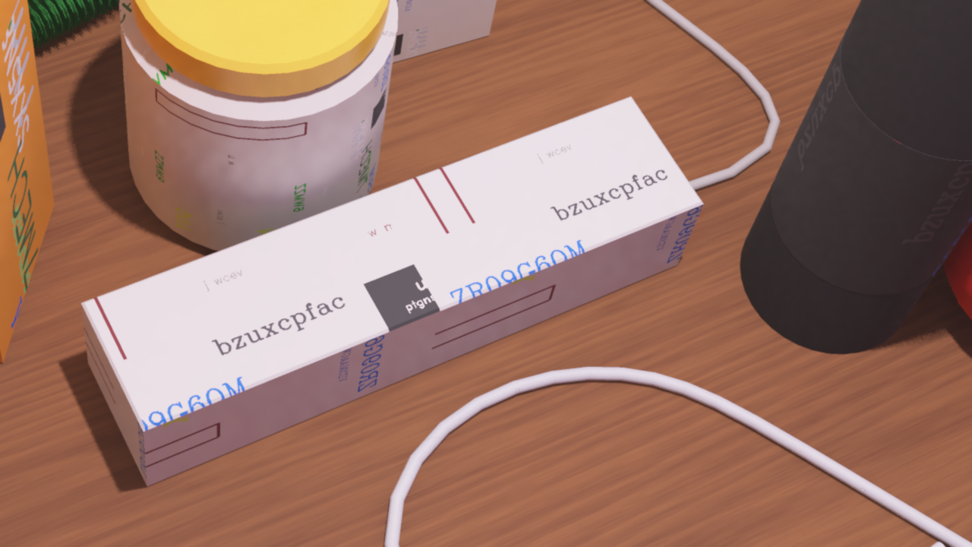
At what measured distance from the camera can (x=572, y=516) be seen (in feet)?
1.841

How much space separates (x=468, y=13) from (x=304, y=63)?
0.135 meters

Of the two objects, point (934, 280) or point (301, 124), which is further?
point (934, 280)

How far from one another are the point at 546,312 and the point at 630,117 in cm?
7.0

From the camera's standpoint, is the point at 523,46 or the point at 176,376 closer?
the point at 176,376

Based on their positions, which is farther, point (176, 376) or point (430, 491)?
point (430, 491)

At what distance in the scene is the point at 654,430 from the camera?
580 millimetres

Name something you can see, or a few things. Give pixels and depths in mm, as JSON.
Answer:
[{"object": "box", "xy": [385, 287], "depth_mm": 548}]

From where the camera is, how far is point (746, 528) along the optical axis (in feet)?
1.859

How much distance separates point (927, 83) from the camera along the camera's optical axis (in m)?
0.485

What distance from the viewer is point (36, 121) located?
0.543m

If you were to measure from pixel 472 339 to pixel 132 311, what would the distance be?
110mm

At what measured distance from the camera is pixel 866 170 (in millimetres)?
522

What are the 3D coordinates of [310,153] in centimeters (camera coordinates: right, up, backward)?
(-5.3, 3.6, -54.3)

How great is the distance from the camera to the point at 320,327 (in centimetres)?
53.8

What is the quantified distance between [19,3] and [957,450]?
325 millimetres

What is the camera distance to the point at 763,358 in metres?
0.599

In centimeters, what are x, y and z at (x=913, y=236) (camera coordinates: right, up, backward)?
(12.7, 1.1, -54.0)
